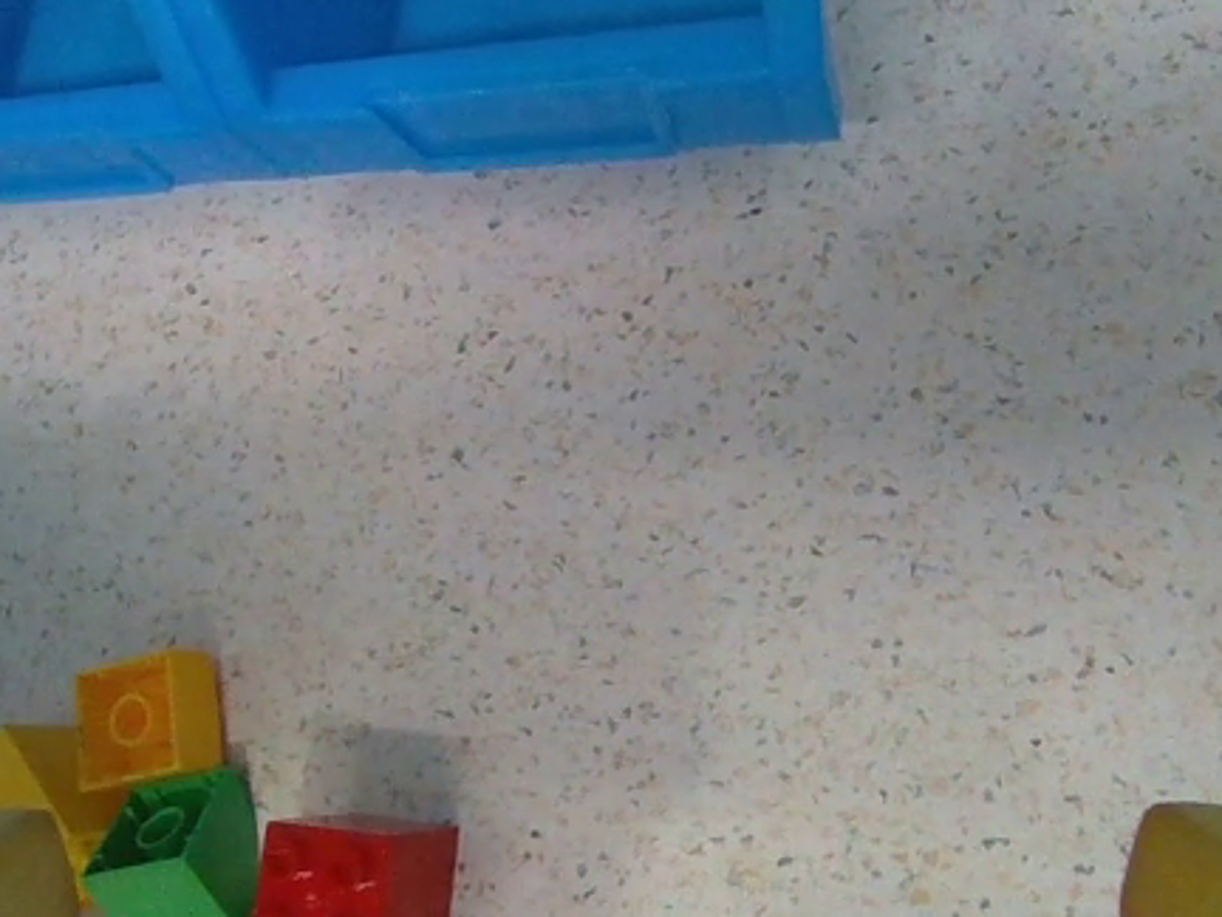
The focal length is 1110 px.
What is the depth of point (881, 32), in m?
0.292
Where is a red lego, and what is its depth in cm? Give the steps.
Position in the image: (357, 887)
Endpoints: (258, 890), (447, 910)
Span in the image = √((447 − 258)² + (910 − 890)²) = 190 px
Real span ≈ 4.4 cm
Depth = focal length × real span ÷ span in the image = 1110 × 4.4 ÷ 190 = 25.7 cm
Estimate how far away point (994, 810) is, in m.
0.239
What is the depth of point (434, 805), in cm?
28.0
